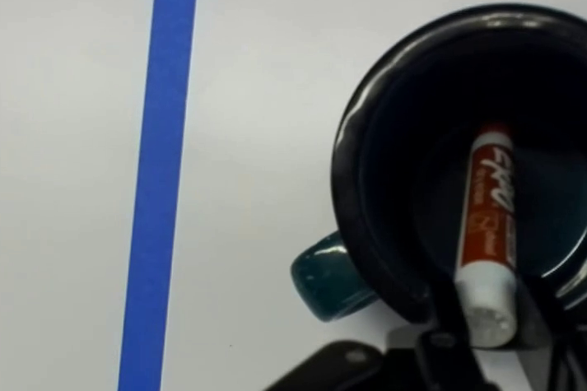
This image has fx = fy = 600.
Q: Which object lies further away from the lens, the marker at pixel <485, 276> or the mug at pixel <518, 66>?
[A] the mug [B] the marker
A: A
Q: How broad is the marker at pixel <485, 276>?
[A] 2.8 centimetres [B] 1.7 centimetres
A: B
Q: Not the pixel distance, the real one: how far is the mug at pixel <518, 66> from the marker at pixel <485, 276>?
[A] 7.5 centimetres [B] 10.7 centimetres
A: A
